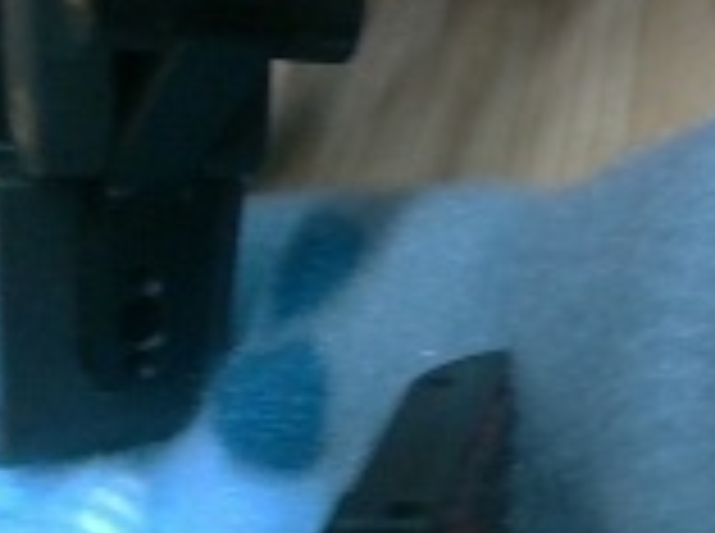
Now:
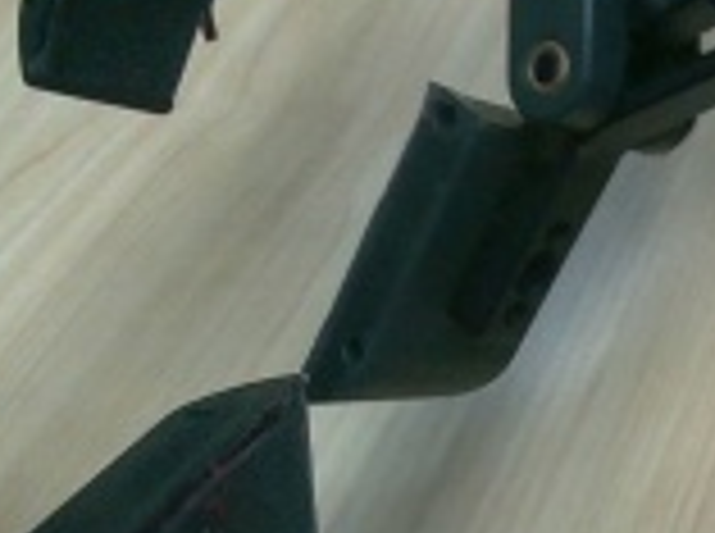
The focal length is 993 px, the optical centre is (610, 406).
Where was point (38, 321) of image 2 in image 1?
out of view
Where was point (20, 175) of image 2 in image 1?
out of view
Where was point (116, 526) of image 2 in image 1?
on the gripper
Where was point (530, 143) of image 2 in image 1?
on the gripper
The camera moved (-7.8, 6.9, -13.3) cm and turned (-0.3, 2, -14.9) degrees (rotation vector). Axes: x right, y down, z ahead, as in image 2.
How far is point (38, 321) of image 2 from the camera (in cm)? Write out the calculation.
In image 1: out of view, so can't triangulate
Estimated depth ~ 24.8 cm
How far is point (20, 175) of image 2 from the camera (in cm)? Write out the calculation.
In image 1: out of view, so can't triangulate
Estimated depth ~ 26.9 cm
